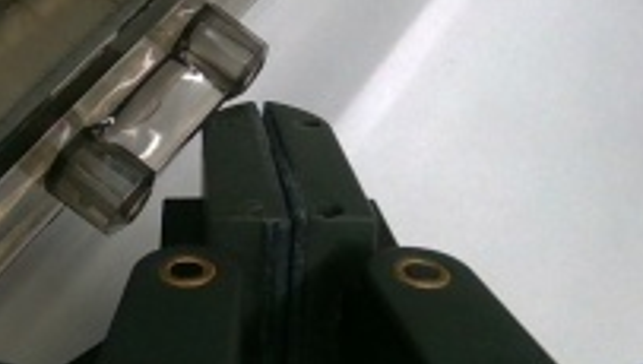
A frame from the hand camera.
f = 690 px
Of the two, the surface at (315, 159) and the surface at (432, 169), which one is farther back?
surface at (432, 169)
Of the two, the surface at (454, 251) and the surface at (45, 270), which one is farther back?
surface at (454, 251)
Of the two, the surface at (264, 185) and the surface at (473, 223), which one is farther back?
surface at (473, 223)
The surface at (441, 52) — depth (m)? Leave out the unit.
0.176
